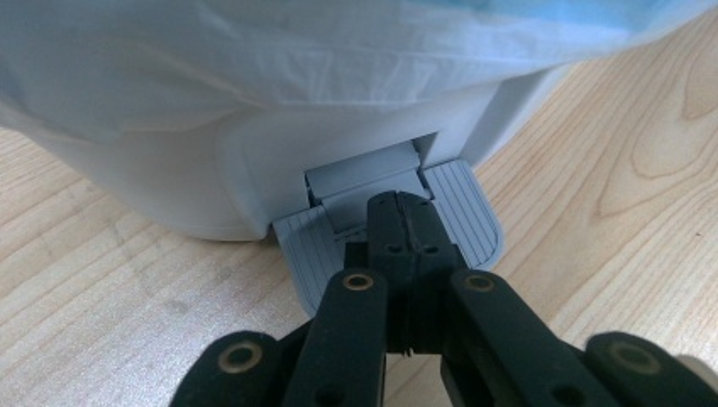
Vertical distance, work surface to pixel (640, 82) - 0 mm
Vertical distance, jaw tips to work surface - 15 mm
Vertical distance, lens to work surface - 119 mm
